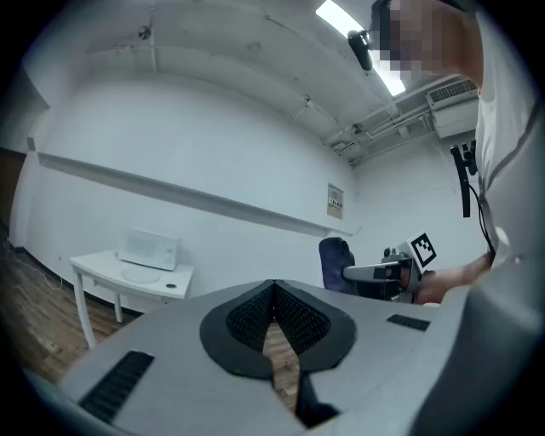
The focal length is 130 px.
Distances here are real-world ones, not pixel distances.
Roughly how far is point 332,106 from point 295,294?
93.41 inches

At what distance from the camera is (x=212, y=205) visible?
1346mm

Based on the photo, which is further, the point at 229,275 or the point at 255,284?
the point at 229,275

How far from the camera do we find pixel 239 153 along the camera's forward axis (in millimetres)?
1381

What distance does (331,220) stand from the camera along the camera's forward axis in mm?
1944

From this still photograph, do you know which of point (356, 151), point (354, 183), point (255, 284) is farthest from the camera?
point (354, 183)

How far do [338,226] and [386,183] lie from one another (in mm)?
1247

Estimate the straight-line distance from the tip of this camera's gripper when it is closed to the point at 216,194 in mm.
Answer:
1290

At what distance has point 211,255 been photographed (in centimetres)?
128.2

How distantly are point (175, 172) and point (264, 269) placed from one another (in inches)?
57.76

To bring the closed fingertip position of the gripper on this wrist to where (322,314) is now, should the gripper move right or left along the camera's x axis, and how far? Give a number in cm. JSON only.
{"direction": "right", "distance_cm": 1.8}

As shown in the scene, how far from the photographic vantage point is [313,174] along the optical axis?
187.5 centimetres

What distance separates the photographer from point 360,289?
0.207m

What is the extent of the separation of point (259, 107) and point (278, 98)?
0.324 meters

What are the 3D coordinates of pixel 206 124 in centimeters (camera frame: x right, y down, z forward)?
(-78.4, -109.4, 122.3)

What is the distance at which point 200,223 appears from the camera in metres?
1.270

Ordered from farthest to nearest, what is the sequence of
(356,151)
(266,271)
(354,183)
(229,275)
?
(354,183), (356,151), (266,271), (229,275)

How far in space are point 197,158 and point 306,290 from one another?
150.6 cm

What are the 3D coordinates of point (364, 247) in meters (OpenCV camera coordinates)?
(1.658, 0.545, 2.004)

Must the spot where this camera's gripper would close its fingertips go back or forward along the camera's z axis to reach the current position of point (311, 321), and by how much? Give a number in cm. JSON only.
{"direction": "back", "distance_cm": 4.9}

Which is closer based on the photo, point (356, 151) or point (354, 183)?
point (356, 151)

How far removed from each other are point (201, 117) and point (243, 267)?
1.886 metres

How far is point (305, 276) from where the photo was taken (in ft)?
5.874

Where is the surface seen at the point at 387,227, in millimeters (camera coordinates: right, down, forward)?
(1918, 176, 1724)

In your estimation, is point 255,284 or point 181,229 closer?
point 255,284

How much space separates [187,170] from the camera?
1.113 metres

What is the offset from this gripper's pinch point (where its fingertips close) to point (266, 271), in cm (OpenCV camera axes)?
(-8.4, 62.6, 143.0)
